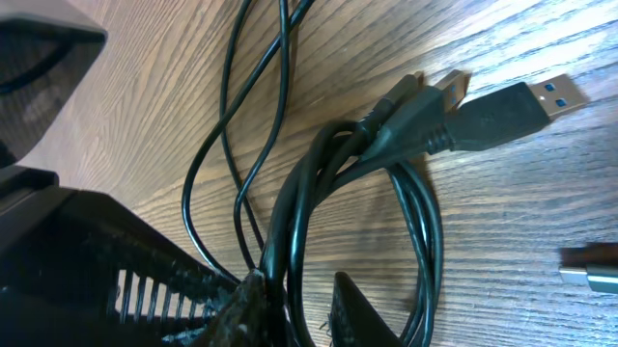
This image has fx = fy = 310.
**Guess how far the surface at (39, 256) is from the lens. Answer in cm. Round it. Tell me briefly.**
About 9 cm from the camera.

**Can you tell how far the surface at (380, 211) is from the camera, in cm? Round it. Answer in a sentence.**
The camera is 16 cm from the surface at (380, 211).

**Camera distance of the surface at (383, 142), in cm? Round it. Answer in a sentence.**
It's 11 cm away.

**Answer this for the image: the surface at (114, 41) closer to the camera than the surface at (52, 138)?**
Yes.

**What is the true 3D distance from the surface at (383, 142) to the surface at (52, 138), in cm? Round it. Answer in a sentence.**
The distance is about 81 cm.

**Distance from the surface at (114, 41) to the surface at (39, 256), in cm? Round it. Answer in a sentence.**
That's roughly 33 cm.

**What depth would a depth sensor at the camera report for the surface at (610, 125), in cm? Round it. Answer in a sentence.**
The surface at (610, 125) sits about 10 cm away.

